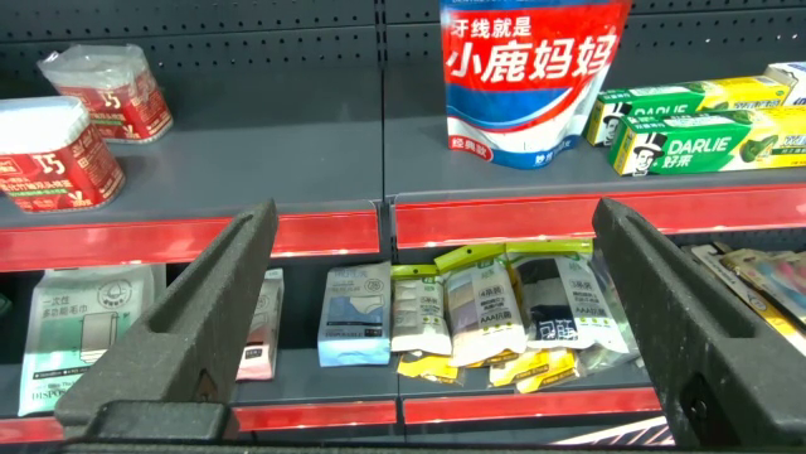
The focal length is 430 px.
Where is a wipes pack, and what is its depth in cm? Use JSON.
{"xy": [354, 323], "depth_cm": 71.5}
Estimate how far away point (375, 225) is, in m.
0.369
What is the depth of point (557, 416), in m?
0.712
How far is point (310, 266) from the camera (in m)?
0.830
